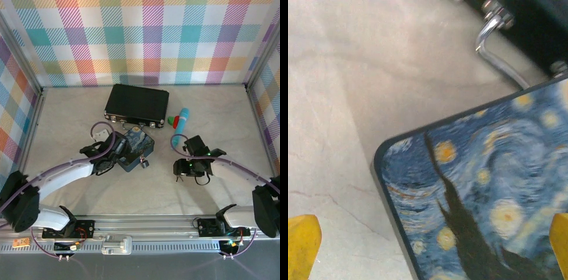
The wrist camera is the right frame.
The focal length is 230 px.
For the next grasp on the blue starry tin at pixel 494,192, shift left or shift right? right
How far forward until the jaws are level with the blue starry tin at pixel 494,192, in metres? 0.042 metres
